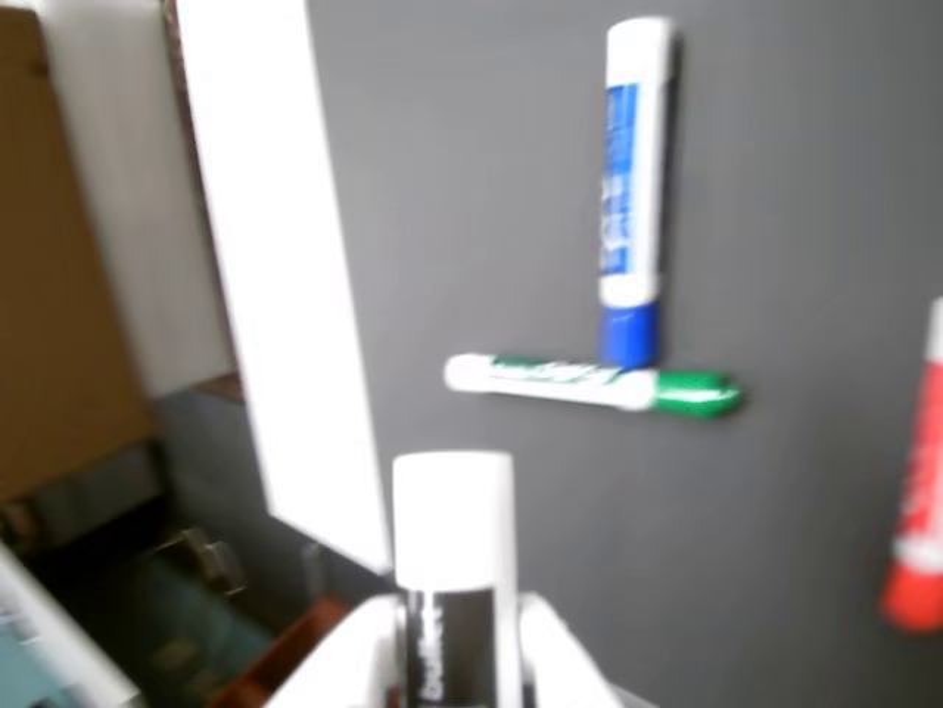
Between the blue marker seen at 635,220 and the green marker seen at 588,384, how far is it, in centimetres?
7.2 cm
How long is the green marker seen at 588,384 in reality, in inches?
6.0 in
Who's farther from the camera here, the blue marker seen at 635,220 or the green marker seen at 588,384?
the green marker
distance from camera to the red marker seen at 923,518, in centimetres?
15.5 cm
